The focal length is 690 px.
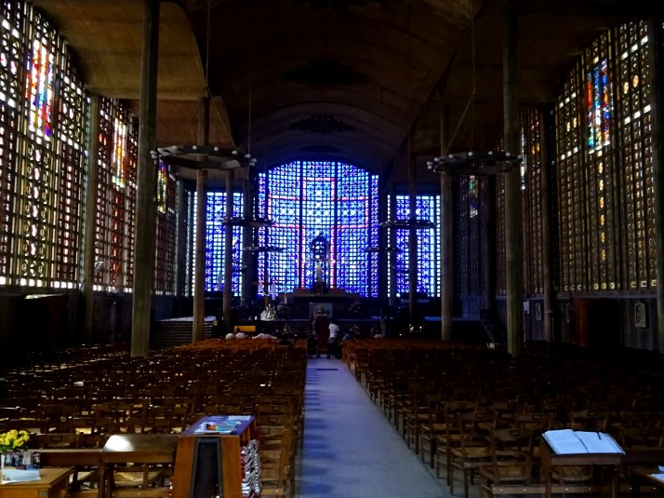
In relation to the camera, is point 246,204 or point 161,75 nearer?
point 161,75

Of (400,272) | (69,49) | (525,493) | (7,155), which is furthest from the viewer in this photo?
(400,272)

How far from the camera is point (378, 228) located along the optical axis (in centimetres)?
4919

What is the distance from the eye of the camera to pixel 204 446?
15.7 feet

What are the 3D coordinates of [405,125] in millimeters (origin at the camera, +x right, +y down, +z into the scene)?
(3954, -6693, 37007)

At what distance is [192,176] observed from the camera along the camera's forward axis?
43990 mm

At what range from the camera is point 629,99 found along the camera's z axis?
830 inches

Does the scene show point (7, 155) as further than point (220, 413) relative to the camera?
Yes

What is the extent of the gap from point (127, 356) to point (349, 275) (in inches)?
1247

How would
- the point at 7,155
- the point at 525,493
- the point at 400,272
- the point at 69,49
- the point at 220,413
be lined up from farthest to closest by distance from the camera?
the point at 400,272 > the point at 69,49 > the point at 7,155 > the point at 220,413 > the point at 525,493

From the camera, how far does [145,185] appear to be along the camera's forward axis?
2009cm

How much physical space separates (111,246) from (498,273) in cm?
1815

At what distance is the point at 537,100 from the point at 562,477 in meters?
23.8

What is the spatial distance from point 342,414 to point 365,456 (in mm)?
3983

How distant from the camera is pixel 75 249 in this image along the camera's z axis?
2529 cm

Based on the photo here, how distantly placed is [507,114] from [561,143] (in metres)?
7.58

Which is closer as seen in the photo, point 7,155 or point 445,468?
point 445,468

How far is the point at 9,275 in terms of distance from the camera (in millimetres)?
19743

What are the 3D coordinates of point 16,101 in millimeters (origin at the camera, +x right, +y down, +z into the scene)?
(-8843, -4132, 19762)

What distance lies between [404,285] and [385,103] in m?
17.0

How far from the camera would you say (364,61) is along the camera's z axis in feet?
102

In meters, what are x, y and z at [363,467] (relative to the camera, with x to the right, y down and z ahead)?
(0.39, 2.69, 8.54)

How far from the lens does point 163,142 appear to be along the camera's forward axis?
123 feet
